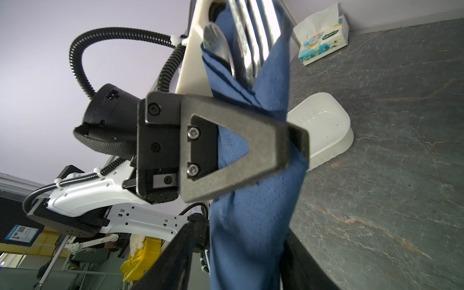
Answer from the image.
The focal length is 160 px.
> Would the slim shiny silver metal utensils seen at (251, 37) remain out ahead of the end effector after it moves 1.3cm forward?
yes
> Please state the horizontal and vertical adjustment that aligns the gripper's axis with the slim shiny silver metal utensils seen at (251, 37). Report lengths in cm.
right: 0.9cm, up: 9.3cm
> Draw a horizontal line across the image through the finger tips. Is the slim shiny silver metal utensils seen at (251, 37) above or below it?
above
